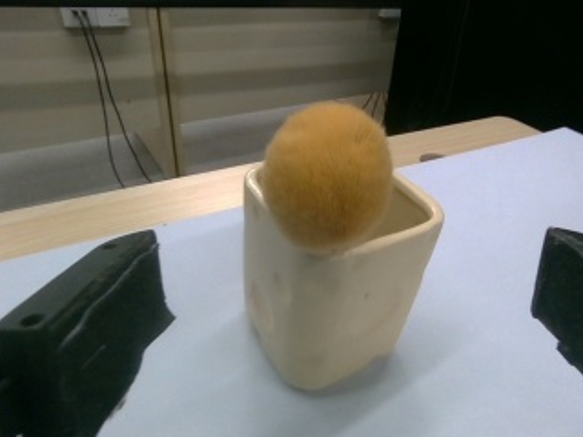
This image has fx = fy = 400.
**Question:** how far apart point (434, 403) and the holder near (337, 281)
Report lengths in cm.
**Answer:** Estimated: 11.9 centimetres.

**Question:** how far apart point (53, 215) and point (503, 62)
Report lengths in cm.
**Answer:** Estimated: 131.2 centimetres.

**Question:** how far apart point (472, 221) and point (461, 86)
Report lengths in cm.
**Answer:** Estimated: 120.8 centimetres.

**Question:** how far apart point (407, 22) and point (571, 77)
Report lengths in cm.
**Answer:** Estimated: 50.7 centimetres.

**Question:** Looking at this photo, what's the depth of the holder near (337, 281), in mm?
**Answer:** 166 millimetres, roughly.

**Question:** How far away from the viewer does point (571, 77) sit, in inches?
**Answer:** I'd say 40.4 inches.

